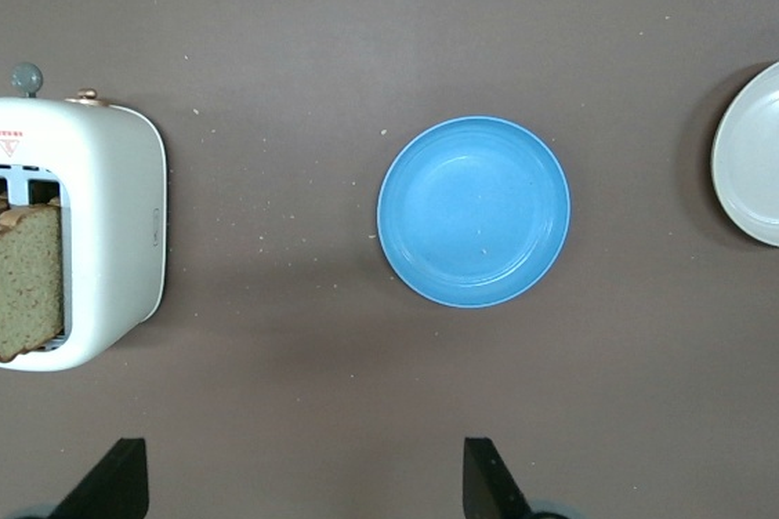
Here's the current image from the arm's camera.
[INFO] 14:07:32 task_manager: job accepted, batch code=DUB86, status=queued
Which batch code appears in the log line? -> DUB86
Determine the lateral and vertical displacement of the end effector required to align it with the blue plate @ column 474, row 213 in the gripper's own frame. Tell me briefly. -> About 15.0 cm to the right and 6.2 cm up.
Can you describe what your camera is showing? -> A toaster holding bread, a blue plate and part of a white plate sit on a crumb-dotted grey-brown surface, with two dark gripper fingers at the bottom edge.
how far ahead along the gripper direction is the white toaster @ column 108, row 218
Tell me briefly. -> The white toaster @ column 108, row 218: 27.6 cm.
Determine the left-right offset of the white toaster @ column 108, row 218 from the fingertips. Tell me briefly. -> Around 18.0 cm to the left.
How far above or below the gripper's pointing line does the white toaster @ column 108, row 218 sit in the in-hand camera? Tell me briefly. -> Jog 6.1 cm up.
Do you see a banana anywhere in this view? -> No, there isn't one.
